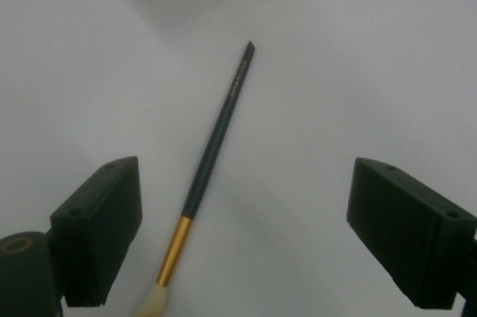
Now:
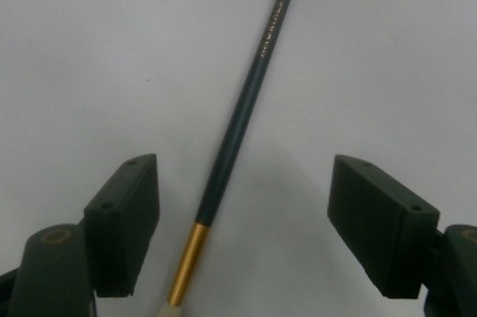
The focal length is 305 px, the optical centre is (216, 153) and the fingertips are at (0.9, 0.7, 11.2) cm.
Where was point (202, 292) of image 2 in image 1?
[186, 277]
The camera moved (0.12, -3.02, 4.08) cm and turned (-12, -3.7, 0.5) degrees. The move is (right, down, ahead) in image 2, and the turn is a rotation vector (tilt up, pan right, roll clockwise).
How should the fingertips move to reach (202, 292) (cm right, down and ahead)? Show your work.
Match in image 1: (186, 277)
Lens distortion: small
Without the rotation = (186, 277) rotated by (12, 3.7, -0.5) degrees = (208, 207)
Disparity in y = 207 - 292 = -85 px
Pixels from centre = 207 - 153 = 54 px
Depth = (focal length * move down - pixels from centre * move ahead) / disparity = (305 * (-3.02) - 54 * 4.08) / (-85) = (-921.1 - 220.32) / (-85) = -1141.42 / (-85) = 13.4 cm
Right of the camera = (x - centre x) * depth / focal length = (202 - 216) * 13.4 / 305 = -0.6 cm
Down from the camera = (y - centre y) * depth / focal length = (292 - 153) * 13.4 / 305 = 6.1 cm
From the fingertips = (right, down, depth) - fingertips = (-0.6, 6.1, 13.4) - (0.9, 0.7, 11.2) = (-1.5, 5.4, 2.2) cm
Between the fingers? no
